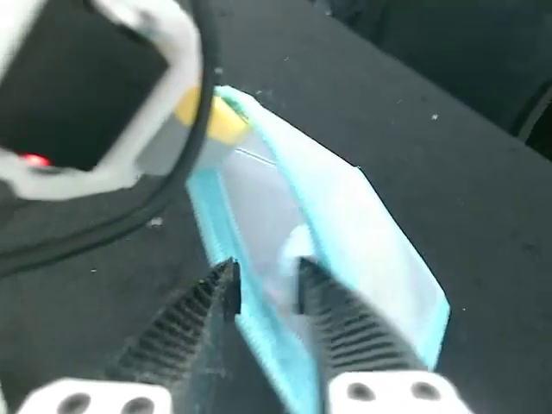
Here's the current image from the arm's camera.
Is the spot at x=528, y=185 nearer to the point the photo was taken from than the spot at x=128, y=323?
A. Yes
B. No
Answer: B. No
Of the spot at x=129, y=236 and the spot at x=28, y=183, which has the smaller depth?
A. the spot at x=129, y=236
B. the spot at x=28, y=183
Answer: B. the spot at x=28, y=183
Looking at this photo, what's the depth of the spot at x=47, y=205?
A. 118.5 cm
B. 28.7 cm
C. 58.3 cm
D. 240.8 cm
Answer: B. 28.7 cm
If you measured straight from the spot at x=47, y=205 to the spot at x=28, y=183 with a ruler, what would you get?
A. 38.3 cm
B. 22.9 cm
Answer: B. 22.9 cm
